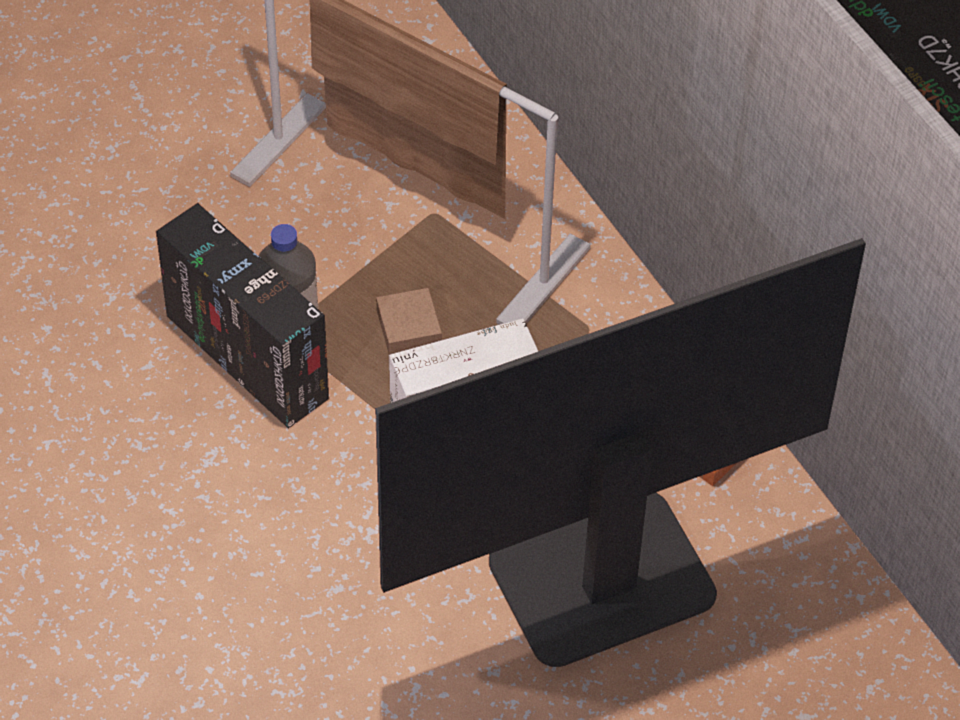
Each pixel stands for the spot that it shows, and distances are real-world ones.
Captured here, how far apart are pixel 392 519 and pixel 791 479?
22.95 inches

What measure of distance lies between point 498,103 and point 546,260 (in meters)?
0.247

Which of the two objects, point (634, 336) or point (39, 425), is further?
point (39, 425)

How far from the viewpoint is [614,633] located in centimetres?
295.3

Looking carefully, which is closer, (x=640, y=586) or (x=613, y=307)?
(x=640, y=586)

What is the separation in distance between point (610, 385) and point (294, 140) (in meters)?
0.832

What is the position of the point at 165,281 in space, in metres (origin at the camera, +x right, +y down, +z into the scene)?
(-0.368, -0.092, 3.150)

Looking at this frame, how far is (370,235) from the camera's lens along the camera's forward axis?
3.293 m

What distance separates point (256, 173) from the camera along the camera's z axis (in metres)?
3.332

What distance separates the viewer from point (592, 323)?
321.8cm

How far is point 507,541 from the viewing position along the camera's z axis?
111.99 inches

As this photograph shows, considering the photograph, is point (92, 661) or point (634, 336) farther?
point (92, 661)

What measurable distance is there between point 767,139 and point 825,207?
0.129 m

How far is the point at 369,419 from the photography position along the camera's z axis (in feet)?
10.270

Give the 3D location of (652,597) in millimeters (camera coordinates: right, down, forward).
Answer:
(191, 263, 2981)

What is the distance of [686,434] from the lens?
111.42 inches

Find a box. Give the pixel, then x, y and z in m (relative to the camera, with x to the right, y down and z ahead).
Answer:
(408, 320), at (-0.084, -0.047, 3.181)

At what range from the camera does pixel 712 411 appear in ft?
9.239
